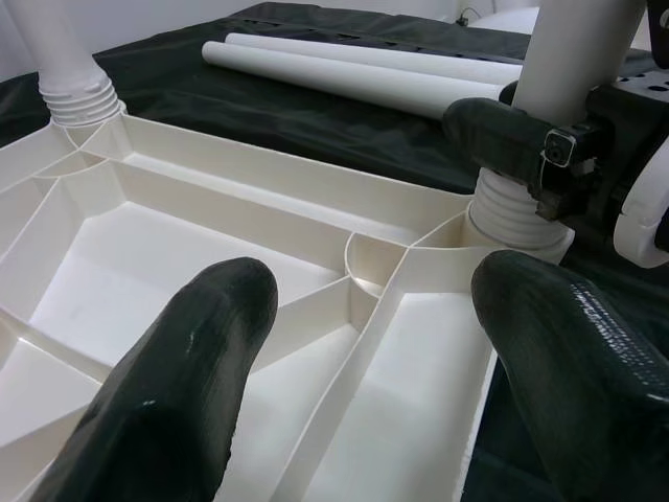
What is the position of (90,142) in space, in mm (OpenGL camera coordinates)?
(-169, 69, -286)

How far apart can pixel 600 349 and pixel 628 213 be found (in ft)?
0.34

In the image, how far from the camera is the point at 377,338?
7.25 inches

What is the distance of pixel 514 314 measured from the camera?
82 millimetres

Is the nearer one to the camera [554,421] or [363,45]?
[554,421]

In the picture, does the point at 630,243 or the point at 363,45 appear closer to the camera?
the point at 630,243

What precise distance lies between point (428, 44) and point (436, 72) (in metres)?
0.17

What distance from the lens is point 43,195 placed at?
25.7 centimetres

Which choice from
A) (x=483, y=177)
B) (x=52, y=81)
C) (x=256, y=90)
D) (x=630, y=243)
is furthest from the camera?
(x=256, y=90)

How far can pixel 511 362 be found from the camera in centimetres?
8.3

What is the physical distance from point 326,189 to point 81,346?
0.505 feet

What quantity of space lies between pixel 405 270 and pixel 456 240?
4.3 cm

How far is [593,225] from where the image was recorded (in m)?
0.16

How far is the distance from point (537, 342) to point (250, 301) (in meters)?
0.05

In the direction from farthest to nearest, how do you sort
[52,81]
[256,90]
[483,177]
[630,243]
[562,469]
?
[256,90], [52,81], [483,177], [630,243], [562,469]

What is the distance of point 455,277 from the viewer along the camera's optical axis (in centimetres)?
20.5

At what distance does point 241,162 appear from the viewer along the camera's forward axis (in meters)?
0.28

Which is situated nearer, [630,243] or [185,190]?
[630,243]

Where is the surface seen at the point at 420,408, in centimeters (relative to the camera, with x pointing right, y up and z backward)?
(3.1, -6.3, -16.2)

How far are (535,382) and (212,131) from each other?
1.035 ft

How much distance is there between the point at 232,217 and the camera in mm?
251

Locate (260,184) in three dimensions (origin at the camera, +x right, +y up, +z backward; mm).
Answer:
(-52, 40, -278)

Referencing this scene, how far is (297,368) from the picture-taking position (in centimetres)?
18.1
